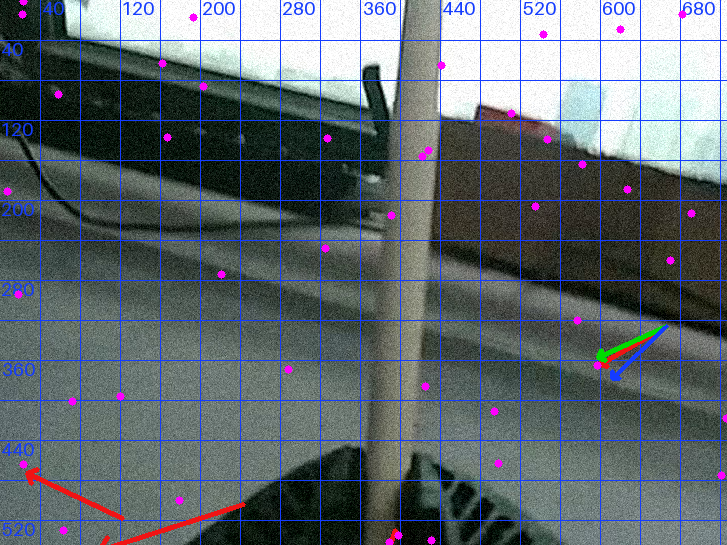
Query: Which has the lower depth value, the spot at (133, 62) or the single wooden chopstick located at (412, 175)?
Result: Between the spot at (133, 62) and the single wooden chopstick located at (412, 175), the one closer to the camera is the single wooden chopstick located at (412, 175).
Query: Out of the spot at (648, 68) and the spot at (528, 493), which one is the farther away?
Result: When the spot at (648, 68) and the spot at (528, 493) are compared by camera distance, the farther is the spot at (648, 68).
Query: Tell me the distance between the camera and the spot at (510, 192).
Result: Looking through the camera, the spot at (510, 192) is about 33.1cm away.
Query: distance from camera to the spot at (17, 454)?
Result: Seen from the camera, the spot at (17, 454) lies at a depth of 44.9cm.
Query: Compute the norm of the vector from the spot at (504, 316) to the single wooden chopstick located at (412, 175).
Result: The straight-line distance between the spot at (504, 316) and the single wooden chopstick located at (412, 175) is 20.6cm.
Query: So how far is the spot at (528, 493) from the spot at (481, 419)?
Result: Between the spot at (528, 493) and the spot at (481, 419), the distance is 3.6cm.
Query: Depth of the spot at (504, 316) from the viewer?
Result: From where the picture was taken, the spot at (504, 316) is about 33.0cm away.
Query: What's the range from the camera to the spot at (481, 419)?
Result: The spot at (481, 419) is at a depth of 37.7cm.
